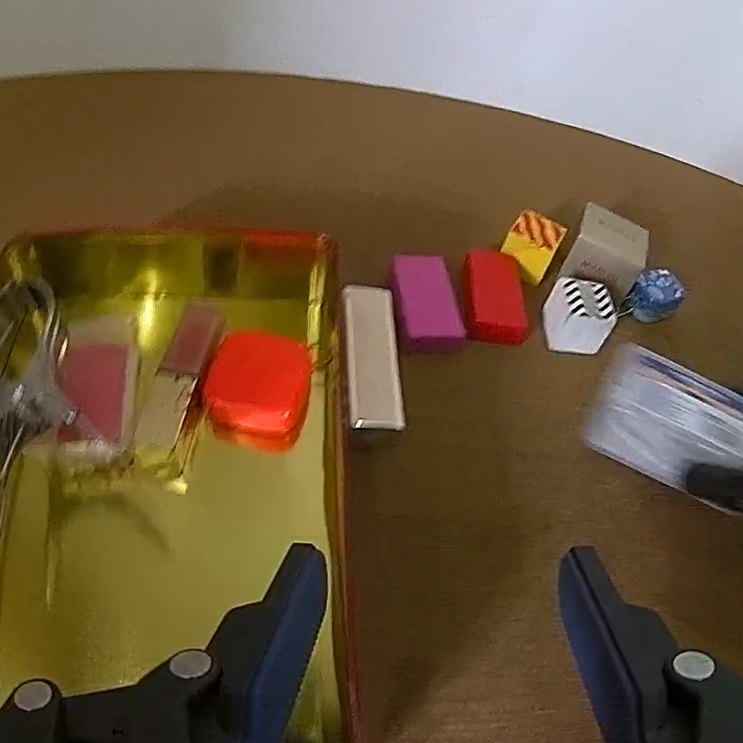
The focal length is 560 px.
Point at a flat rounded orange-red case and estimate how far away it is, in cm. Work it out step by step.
Location: (257, 385)
Opposite edges: (244, 445), (269, 332)
Apparent size = sqrt((269 - 244)^2 + (445 - 332)^2) = 116 px
True size: about 5.5 cm
Depth = focal length * true size / apparent size = 560 * 5.5 / 116 = 26.6 cm
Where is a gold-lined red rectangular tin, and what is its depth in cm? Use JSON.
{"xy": [132, 597], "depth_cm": 19.8}
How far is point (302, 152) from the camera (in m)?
0.385
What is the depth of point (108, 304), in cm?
26.0
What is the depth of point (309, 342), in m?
0.273
